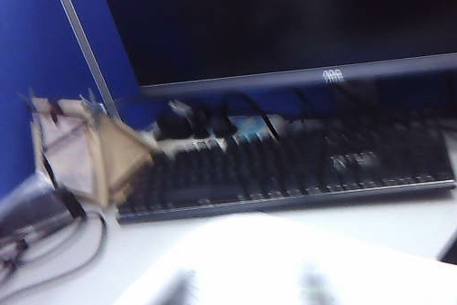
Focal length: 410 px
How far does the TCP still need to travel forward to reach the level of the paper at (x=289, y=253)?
9.0 inches.
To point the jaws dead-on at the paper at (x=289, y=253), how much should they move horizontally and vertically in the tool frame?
Right 0.4 inches, down 10.9 inches.
